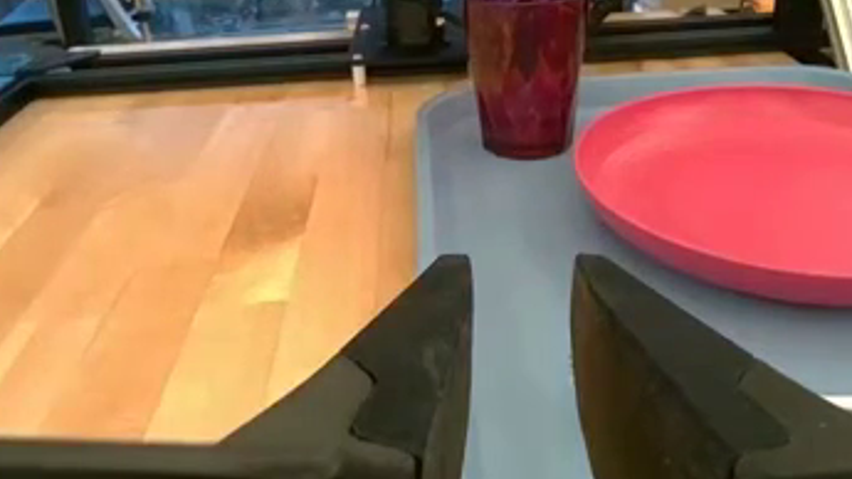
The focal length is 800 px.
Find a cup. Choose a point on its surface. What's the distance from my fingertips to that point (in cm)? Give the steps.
Where the fingertips would meet: at (518, 289), depth ≈ 11.0 cm
Cup: at (522, 8), depth ≈ 51.7 cm
Forward = object depth - fingertip depth = 51.7 - 11.0 = 40.7 cm
Right of the fingertips ≈ 4.0 cm
Down from the fingertips ≈ -11.0 cm
Distance = √(forward² + right² + down²) = √(40.7² + 4.0² + (-11.0)²) = 42.3 cm
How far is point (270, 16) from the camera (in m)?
3.38
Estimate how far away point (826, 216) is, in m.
0.46
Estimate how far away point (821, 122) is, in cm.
54.9
